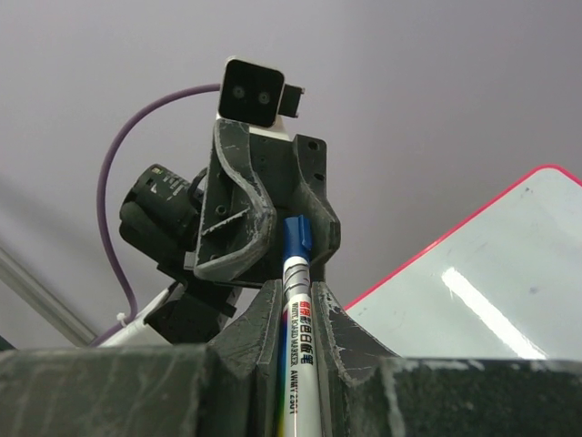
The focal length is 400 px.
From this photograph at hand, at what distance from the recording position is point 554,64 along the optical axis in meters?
0.67

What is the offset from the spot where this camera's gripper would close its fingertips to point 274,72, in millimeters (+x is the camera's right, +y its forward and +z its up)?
(-15, 129, 130)

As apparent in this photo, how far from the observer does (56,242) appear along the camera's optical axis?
2.222 feet

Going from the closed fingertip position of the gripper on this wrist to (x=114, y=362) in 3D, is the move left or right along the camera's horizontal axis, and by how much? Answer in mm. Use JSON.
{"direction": "left", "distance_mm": 19}

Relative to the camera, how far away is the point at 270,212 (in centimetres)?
17.0

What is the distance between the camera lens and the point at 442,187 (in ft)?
2.34

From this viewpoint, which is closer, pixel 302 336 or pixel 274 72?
pixel 302 336

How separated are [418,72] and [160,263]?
21.26 inches

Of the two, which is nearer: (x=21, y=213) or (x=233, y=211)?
(x=233, y=211)

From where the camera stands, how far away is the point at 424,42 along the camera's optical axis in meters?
0.65

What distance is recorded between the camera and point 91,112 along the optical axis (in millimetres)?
629

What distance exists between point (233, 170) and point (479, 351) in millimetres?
424

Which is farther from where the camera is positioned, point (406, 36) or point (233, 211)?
point (406, 36)

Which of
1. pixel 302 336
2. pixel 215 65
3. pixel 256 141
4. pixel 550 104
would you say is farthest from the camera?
pixel 550 104

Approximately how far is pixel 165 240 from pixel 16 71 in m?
0.49

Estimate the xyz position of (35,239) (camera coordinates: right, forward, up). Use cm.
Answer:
(-43.0, 67.3, -3.6)

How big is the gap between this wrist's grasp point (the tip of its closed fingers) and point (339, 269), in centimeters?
59.9

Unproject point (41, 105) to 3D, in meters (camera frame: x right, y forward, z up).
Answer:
(-0.385, 0.620, 0.175)

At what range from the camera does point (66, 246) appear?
0.68m

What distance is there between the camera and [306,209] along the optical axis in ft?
0.67

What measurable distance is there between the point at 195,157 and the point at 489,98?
1.697 feet

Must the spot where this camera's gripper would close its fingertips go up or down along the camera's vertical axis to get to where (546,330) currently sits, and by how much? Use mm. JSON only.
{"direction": "down", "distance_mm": 106}

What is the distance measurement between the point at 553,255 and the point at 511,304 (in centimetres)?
8.3

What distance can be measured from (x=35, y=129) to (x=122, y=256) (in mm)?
242

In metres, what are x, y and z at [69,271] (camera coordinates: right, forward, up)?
(-0.383, 0.692, -0.092)

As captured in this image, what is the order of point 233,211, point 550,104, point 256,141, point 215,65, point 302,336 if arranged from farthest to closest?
point 550,104
point 215,65
point 256,141
point 233,211
point 302,336

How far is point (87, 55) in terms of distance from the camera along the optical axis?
1.995 ft
